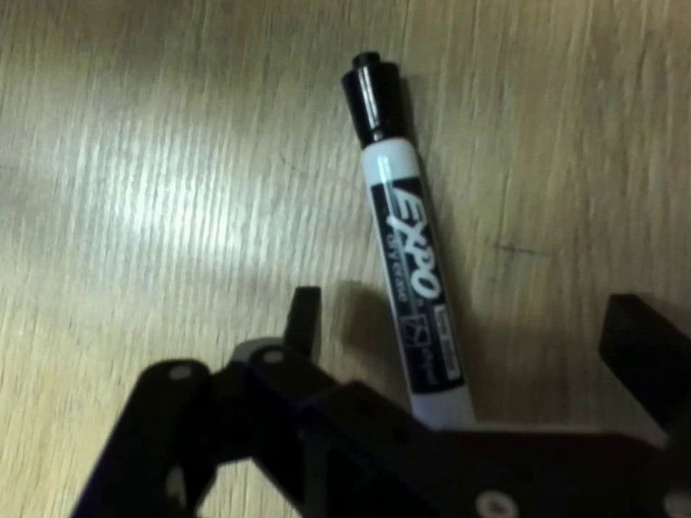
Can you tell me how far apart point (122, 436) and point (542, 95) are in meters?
0.15

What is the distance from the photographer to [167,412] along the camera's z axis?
96mm

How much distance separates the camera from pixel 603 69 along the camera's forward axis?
6.49 inches

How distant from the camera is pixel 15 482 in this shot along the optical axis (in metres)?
0.22

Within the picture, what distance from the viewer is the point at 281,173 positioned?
19.1 centimetres

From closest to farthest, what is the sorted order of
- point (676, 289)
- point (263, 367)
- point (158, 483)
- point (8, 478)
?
point (158, 483) → point (263, 367) → point (676, 289) → point (8, 478)

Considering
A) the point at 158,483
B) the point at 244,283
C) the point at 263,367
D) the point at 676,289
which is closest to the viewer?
the point at 158,483

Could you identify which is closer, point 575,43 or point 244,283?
point 575,43

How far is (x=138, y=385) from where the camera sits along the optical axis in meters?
0.10

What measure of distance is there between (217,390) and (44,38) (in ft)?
0.58

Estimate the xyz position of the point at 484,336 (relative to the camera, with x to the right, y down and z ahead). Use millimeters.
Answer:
(46, 26, 174)

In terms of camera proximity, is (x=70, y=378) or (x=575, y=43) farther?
(x=70, y=378)

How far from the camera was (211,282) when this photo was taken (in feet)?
0.65

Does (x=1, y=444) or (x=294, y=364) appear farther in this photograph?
(x=1, y=444)

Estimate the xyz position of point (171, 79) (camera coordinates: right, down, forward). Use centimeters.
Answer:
(-6.6, -6.8, 20.1)

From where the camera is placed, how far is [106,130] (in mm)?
206

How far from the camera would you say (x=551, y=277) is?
16.8cm

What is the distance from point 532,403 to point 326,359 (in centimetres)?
7.0

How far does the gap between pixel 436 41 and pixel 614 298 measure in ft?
0.33

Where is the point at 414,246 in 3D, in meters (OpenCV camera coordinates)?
(0.022, -0.004, 0.170)

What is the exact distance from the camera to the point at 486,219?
172mm

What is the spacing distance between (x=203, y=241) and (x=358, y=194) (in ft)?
0.20

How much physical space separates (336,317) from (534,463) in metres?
0.11
